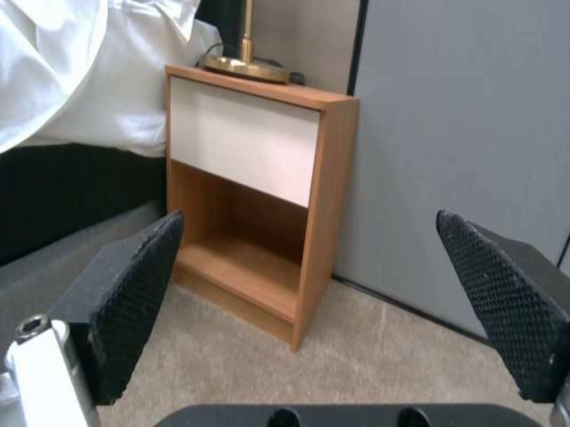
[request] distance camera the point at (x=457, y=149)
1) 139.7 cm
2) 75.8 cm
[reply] 2)
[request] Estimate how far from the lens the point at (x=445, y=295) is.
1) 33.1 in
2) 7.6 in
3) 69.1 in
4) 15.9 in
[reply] 1)
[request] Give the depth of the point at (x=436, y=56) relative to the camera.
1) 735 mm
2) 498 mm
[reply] 1)
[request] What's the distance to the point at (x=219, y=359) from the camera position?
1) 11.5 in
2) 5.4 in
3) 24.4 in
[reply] 3)
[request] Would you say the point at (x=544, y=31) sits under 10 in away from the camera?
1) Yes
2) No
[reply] 2)
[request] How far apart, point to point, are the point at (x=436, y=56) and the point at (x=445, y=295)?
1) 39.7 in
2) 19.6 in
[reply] 2)
